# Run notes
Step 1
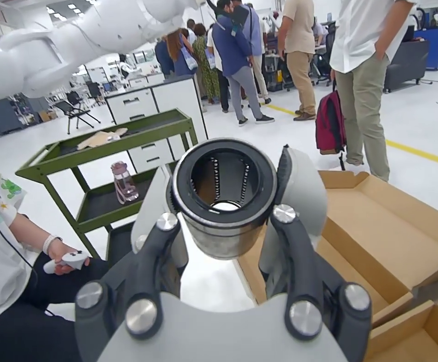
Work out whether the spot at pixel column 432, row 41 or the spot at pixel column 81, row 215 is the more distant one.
spot at pixel column 432, row 41
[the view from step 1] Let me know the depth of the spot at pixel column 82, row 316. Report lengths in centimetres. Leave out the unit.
6.6
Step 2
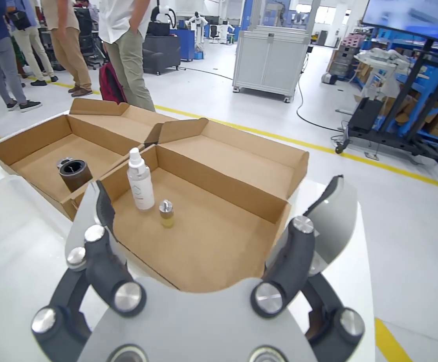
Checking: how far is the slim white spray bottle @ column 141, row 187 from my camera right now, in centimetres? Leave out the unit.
33.3
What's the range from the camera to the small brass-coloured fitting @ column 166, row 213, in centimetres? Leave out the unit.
33.6
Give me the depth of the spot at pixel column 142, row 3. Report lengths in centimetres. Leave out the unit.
106.0
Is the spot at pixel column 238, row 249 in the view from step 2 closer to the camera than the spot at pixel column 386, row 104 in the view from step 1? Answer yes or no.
Yes.
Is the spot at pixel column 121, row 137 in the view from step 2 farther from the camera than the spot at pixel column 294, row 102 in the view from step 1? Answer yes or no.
No.
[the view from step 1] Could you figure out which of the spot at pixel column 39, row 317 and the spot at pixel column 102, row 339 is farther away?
spot at pixel column 39, row 317
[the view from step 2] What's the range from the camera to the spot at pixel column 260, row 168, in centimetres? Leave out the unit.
46.7
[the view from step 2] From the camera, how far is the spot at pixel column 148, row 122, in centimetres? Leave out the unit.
65.8
